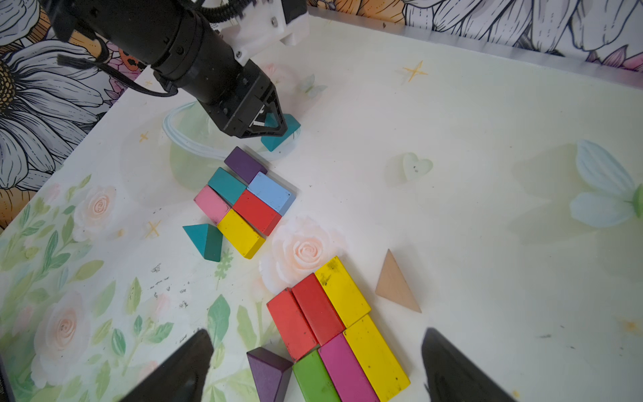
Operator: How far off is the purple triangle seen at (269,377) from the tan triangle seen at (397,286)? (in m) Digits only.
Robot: 0.139
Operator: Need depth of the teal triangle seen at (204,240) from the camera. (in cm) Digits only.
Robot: 27.1
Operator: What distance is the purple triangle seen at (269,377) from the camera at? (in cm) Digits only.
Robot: 20.5
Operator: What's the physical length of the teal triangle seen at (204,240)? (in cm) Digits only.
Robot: 4.8
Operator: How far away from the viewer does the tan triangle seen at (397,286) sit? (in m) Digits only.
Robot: 0.204
